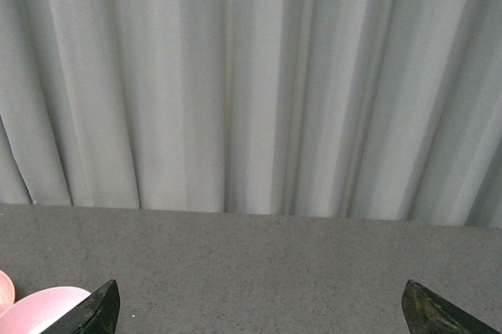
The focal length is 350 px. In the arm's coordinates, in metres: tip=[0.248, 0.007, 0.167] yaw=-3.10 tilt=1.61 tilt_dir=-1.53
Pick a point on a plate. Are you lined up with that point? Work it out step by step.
Plate: at (38, 311)
Where the gripper would land if lowered vertically: below the image
Error right in the image ≈ -0.251 m
Error up in the image ≈ 0.245 m
Image right, in the arm's axes = (cos(yaw), sin(yaw)) = (cos(-3.10), sin(-3.10)) = (-0.999, -0.042)
Image up, in the arm's axes = (-sin(yaw), cos(yaw)) = (0.042, -0.999)
Move = error right × image right + error up × image up = -0.251 × (-0.999, -0.042) + 0.245 × (0.042, -0.999) = (0.261, -0.234) m
Goal = tip + move = (0.248, 0.007) + (0.261, -0.234) = (0.509, -0.227) m
Distance to move = √(0.261² + (-0.234)²) = 0.351 m
Lined up (within 0.02 m)? 0.351 ≥ 0.02, so no
